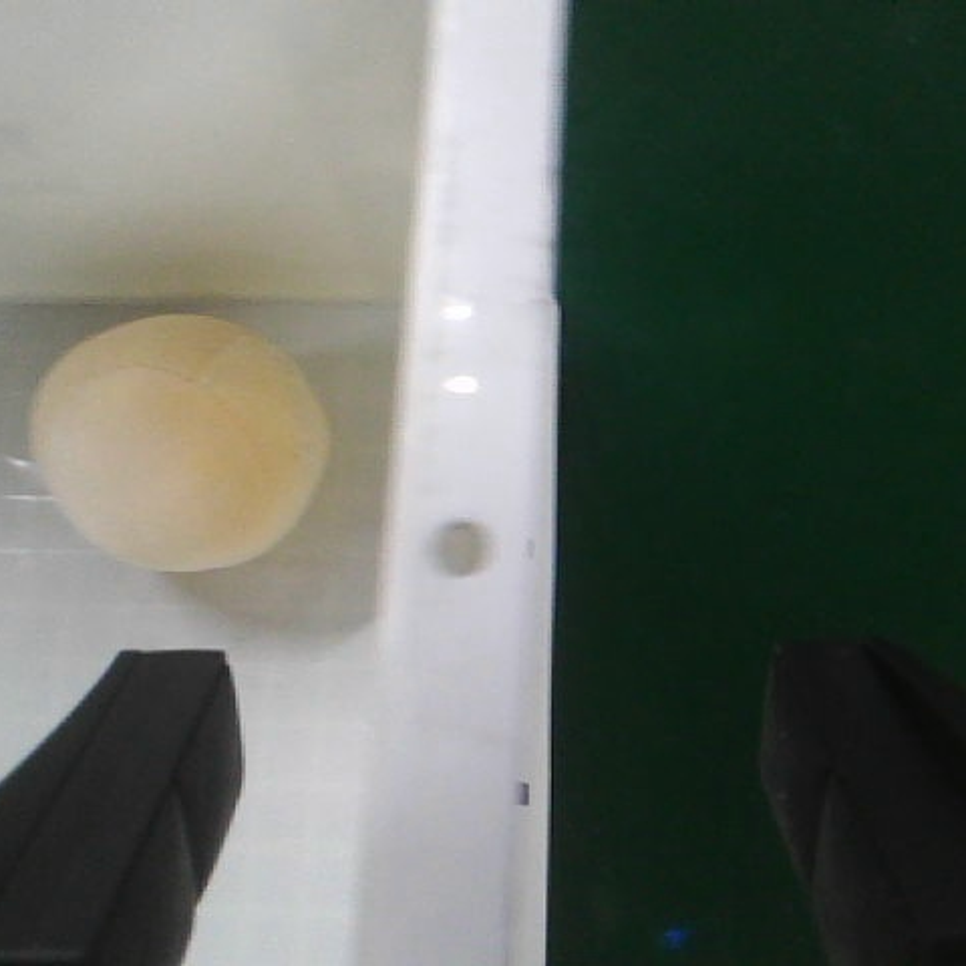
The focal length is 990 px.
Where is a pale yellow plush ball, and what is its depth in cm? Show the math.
Position in the image: (178, 433)
Opposite edges: (59, 504), (304, 381)
Apparent span = √((304 − 59)² + (504 − 381)²) = 274 px
Actual span ≈ 7.8 cm
Distance = focal length × actual span ÷ apparent span = 990 × 7.8 ÷ 274 = 28.2 cm
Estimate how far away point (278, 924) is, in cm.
30.7
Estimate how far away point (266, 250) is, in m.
0.32
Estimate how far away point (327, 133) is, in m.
0.26
